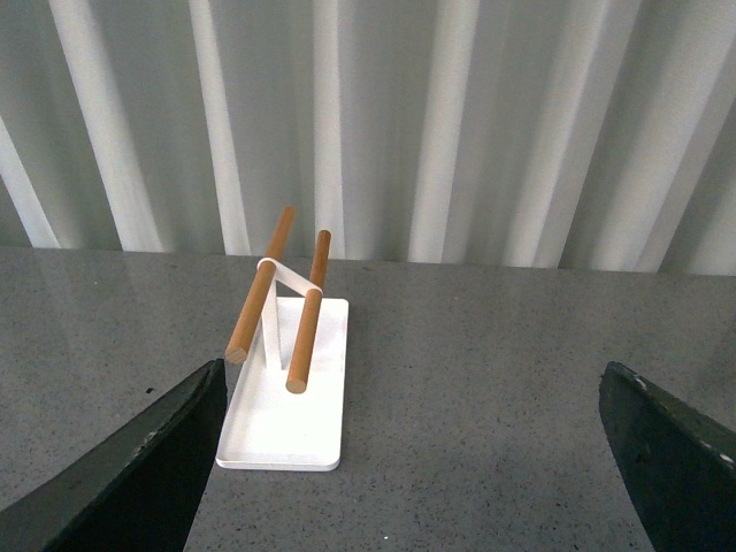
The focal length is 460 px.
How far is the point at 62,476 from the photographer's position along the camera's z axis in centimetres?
6.5

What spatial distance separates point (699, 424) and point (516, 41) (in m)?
0.601

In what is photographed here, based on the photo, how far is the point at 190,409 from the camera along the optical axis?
8.1cm

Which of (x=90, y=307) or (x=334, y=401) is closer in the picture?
(x=334, y=401)

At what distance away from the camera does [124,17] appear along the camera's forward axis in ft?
1.791

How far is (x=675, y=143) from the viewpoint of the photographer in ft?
1.983

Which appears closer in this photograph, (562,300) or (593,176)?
(562,300)

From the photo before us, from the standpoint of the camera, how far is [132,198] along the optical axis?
25.72 inches

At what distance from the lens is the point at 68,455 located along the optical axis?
15.50 inches

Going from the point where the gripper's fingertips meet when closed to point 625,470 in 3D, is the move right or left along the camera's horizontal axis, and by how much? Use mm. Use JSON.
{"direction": "right", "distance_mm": 42}

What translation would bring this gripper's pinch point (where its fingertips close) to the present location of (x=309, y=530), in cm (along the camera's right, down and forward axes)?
(-5.3, 16.8, 24.6)

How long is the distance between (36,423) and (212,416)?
0.441 metres

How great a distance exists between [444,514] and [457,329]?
24.8 centimetres

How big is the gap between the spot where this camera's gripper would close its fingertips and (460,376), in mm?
414

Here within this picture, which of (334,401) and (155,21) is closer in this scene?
(334,401)

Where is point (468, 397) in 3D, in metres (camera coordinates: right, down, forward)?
(0.104, 0.118, 0.472)

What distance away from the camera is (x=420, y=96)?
598 millimetres

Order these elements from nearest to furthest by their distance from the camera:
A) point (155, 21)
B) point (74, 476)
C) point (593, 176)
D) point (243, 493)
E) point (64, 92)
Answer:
point (74, 476) → point (243, 493) → point (155, 21) → point (64, 92) → point (593, 176)

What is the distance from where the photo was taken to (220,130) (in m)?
0.592

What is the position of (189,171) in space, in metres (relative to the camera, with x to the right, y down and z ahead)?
(-0.264, -0.165, 0.676)

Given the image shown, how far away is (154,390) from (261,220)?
305 millimetres

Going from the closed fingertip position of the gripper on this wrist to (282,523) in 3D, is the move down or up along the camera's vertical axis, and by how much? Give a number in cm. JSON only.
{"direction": "down", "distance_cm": 16.4}

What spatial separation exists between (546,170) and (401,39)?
264mm

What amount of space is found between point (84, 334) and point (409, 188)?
18.24 inches

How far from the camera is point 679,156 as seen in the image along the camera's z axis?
0.613 metres

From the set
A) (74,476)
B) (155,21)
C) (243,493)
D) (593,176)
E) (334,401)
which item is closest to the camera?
(74,476)

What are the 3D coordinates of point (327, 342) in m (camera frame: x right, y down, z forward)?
(-0.047, 0.068, 0.532)
